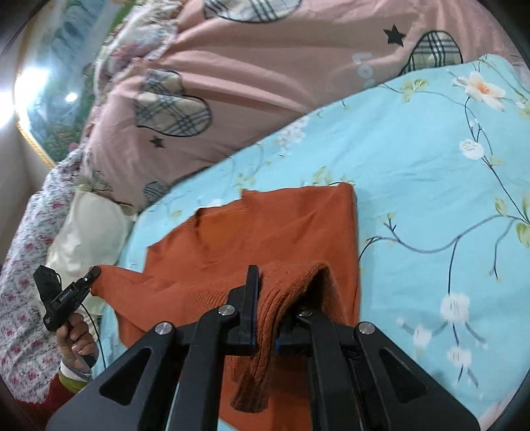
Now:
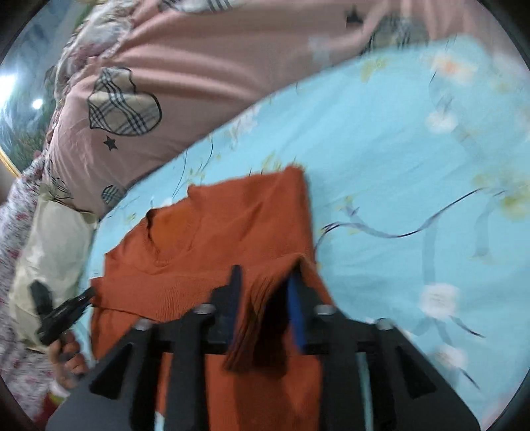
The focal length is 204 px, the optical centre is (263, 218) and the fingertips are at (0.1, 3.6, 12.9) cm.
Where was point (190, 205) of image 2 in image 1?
[242, 208]
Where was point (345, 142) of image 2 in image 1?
[389, 162]
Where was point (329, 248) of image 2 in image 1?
[371, 257]
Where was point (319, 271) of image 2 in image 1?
[361, 277]
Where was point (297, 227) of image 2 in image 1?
[345, 237]
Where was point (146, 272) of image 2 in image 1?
[192, 268]
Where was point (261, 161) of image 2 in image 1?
[313, 173]
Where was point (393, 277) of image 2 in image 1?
[421, 286]
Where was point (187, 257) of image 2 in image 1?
[238, 257]
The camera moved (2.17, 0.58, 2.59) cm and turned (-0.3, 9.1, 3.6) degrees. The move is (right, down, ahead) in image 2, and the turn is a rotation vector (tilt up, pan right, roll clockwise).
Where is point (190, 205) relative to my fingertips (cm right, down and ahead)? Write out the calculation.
Same point in image 1: (242, 208)
Lens distortion: too large to triangulate
Depth by eye ≈ 28.9 cm
Right of the camera ≈ -10.8 cm
Down from the camera ≈ -2.0 cm
From the fingertips = (right, down, depth) - fingertips = (-10.8, -2.0, 28.9) - (0.1, 3.6, 12.9) = (-10.9, -5.6, 16.0) cm
Would closing now pinch that exact spot? no
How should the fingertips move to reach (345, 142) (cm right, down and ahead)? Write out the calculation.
Same point in image 1: (389, 162)
Lens distortion: too large to triangulate
Depth by eye ≈ 19.1 cm
Right of the camera ≈ 8.6 cm
Down from the camera ≈ -7.9 cm
From the fingertips = (right, down, depth) - fingertips = (8.6, -7.9, 19.1) - (0.1, 3.6, 12.9) = (8.5, -11.5, 6.2) cm
Would closing now pinch that exact spot? no
